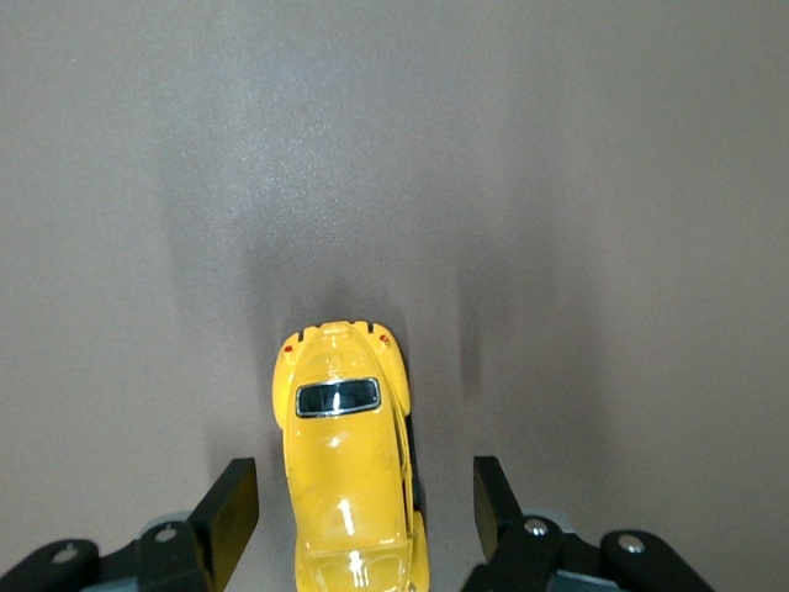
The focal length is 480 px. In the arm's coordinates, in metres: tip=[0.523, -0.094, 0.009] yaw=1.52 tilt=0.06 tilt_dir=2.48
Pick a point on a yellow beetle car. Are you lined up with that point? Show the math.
Yellow beetle car: at (351, 469)
Where the gripper would land: (366, 471)
Offset right in the picture ≈ -0.004 m
Offset up in the picture ≈ 0.006 m
Picture right, in the arm's axes = (cos(yaw), sin(yaw)) = (cos(1.52), sin(1.52)) = (0.051, 0.999)
Picture up, in the arm's axes = (-sin(yaw), cos(yaw)) = (-0.999, 0.051)
Move = offset right × picture right + offset up × picture up = -0.004 × (0.051, 0.999) + 0.006 × (-0.999, 0.051) = (-0.006, -0.004) m
New position = tip + move = (0.523, -0.094) + (-0.006, -0.004) = (0.517, -0.098) m
Length of the move = √((-0.006)² + (-0.004)²) = 0.007 m
Lined up (within 0.02 m)? 0.007 < 0.02, so yes
